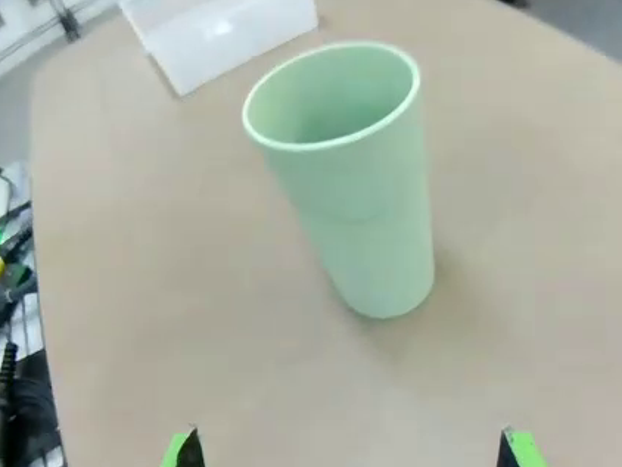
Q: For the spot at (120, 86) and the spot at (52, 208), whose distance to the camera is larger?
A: spot at (120, 86)
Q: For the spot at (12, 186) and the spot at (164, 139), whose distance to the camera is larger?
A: spot at (12, 186)
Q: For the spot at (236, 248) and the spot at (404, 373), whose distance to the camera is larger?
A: spot at (236, 248)
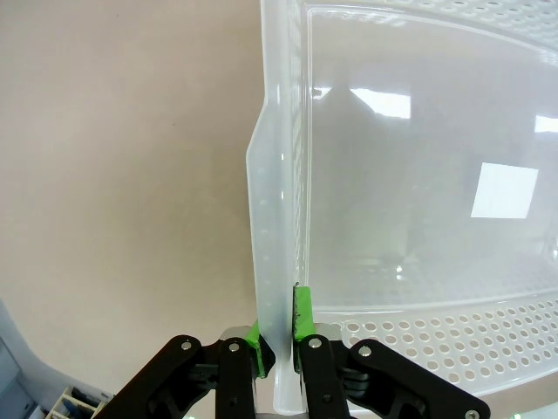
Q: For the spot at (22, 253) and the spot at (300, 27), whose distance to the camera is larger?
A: spot at (22, 253)
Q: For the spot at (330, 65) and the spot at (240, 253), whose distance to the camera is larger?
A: spot at (240, 253)
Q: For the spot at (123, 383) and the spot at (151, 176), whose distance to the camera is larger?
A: spot at (123, 383)
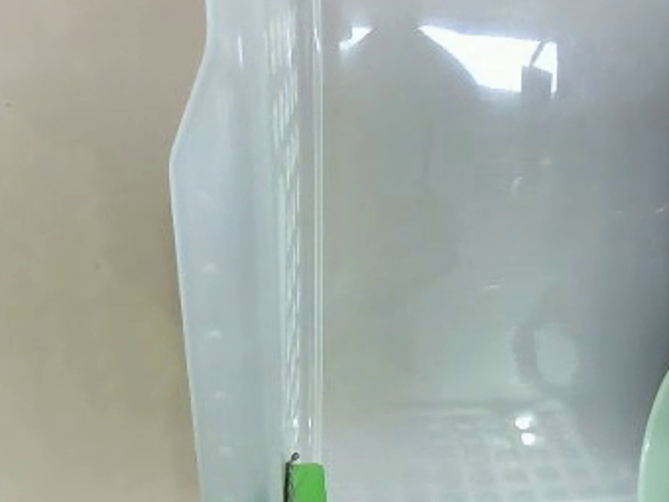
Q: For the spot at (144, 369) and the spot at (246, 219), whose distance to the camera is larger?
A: spot at (144, 369)
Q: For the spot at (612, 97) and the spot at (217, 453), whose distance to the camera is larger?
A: spot at (612, 97)
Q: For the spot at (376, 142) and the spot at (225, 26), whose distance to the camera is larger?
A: spot at (376, 142)
